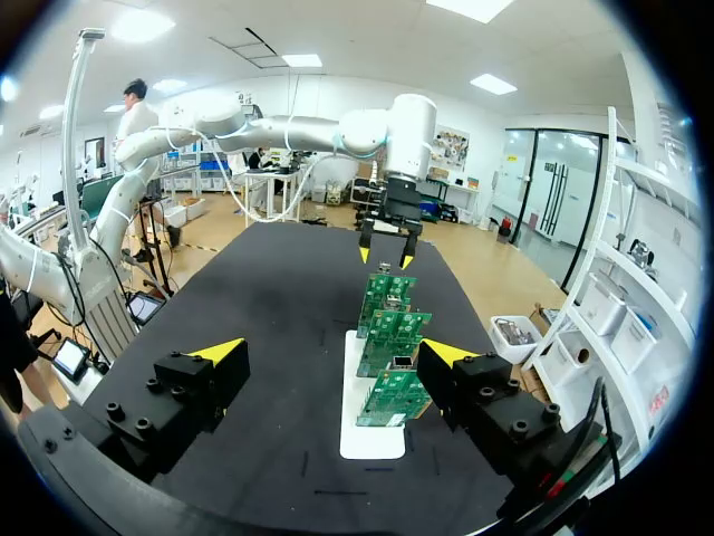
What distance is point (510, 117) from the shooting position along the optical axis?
3282 millimetres

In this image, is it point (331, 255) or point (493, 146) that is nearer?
point (331, 255)

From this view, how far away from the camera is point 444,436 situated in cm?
22.8

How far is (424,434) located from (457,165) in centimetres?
487.7

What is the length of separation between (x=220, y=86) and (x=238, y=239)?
17.123ft

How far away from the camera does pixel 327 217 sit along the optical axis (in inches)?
137.18

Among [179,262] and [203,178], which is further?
[203,178]

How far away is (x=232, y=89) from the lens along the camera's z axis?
3.626m

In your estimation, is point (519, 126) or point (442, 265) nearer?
point (442, 265)

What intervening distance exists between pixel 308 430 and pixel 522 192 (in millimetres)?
4873

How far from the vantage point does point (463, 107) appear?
347.5 cm

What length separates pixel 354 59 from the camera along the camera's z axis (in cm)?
275.9

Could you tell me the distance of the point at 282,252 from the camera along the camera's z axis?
0.650 m

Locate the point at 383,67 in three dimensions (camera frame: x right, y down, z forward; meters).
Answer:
(0.692, -3.203, 2.902)

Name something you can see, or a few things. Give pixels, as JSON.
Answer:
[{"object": "boards", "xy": [389, 362]}]

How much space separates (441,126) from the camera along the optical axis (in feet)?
12.253

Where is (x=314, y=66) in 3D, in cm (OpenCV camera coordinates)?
(-48.4, -342.4, 310.1)

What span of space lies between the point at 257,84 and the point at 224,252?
4.832 metres
